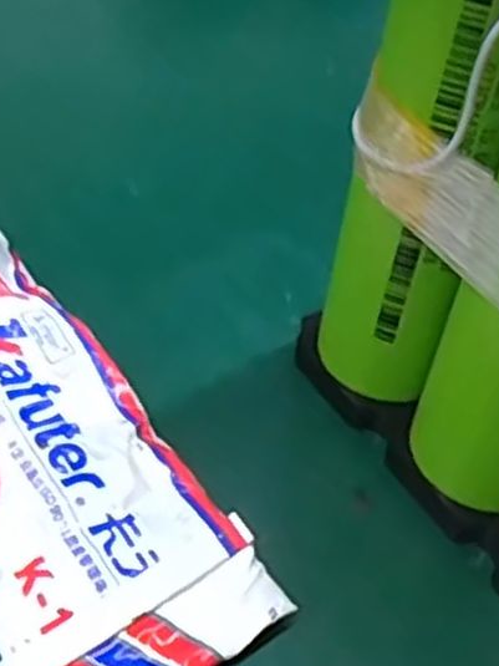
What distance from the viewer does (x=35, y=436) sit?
192 mm

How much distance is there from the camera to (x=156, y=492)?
0.620 ft

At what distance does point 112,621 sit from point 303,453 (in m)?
0.058

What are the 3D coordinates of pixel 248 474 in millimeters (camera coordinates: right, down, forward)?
(0, 30, 199)

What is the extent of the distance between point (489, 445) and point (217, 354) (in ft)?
0.222

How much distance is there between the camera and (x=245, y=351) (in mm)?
224

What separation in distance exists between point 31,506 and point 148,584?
29 mm

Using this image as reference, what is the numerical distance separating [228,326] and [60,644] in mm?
90

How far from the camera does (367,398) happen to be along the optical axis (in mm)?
211

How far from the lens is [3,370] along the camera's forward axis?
202 mm

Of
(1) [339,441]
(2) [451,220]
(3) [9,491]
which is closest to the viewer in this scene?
(2) [451,220]

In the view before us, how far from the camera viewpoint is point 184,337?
22.5cm

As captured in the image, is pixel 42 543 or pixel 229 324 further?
pixel 229 324

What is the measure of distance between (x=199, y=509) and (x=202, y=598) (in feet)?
0.066

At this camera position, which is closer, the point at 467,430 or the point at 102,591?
the point at 102,591

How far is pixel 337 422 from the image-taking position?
0.215 metres

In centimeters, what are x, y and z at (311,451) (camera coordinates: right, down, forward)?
(1.4, 2.6, 20.7)

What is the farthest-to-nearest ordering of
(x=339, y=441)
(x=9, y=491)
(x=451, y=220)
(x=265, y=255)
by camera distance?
(x=265, y=255), (x=339, y=441), (x=9, y=491), (x=451, y=220)

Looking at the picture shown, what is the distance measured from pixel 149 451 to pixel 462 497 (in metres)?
0.066

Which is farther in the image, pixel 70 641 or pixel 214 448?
pixel 214 448

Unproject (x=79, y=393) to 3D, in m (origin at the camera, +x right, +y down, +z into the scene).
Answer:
(-0.036, 0.013, 0.200)

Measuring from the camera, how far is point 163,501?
18.8cm

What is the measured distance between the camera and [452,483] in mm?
194
